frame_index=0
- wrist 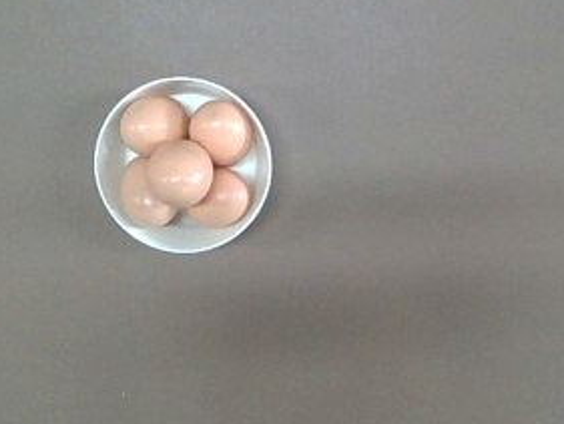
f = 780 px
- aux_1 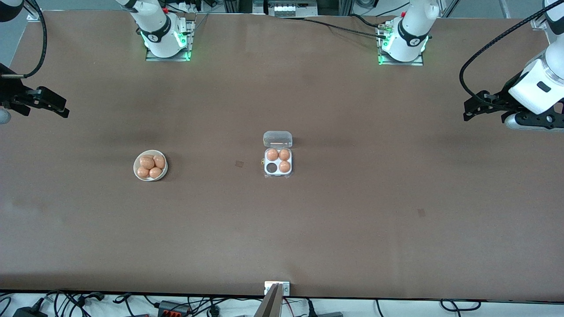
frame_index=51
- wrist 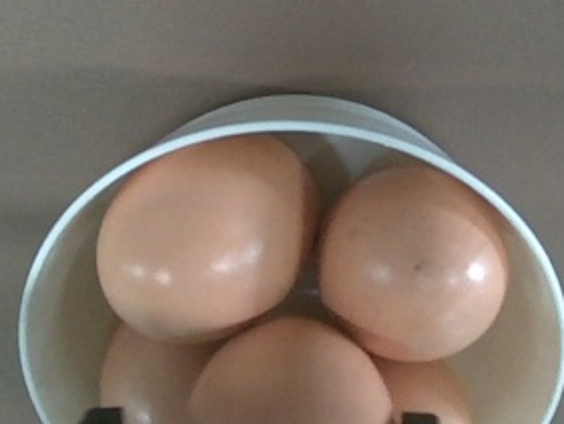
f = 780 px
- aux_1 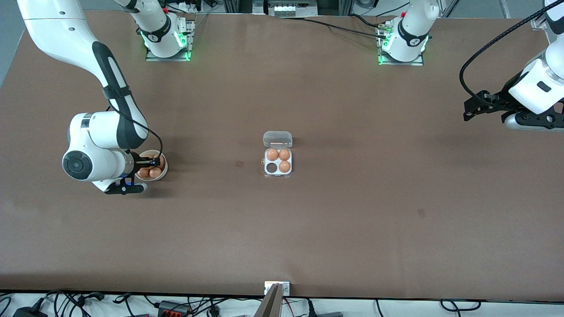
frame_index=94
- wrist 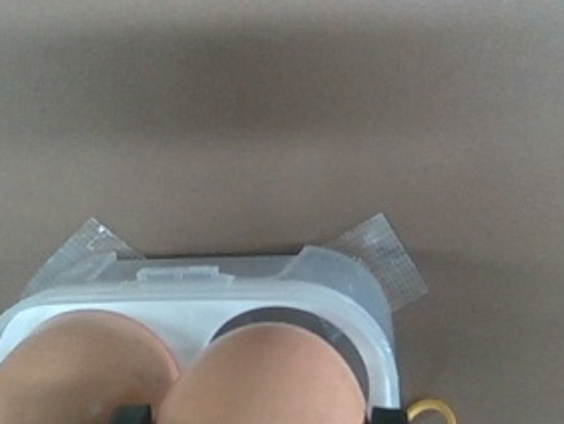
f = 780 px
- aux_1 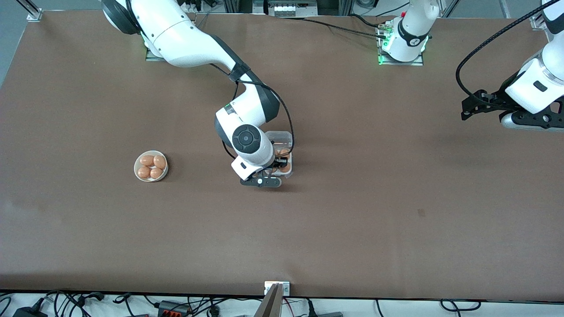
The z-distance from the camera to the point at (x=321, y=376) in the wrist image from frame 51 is 5.8 inches.
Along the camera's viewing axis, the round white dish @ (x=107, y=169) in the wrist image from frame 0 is 21.2 inches out.
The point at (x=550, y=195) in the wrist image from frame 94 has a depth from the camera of 7.7 inches.
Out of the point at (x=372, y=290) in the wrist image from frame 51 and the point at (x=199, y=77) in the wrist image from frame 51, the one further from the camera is the point at (x=199, y=77) in the wrist image from frame 51.
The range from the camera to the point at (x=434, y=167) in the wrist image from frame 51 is 6.2 inches.
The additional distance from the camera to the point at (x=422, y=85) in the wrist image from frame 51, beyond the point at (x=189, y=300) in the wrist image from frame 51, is 1.1 inches.
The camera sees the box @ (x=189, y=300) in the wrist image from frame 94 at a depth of 7.1 inches.
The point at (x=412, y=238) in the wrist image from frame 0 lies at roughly 22.6 inches from the camera.
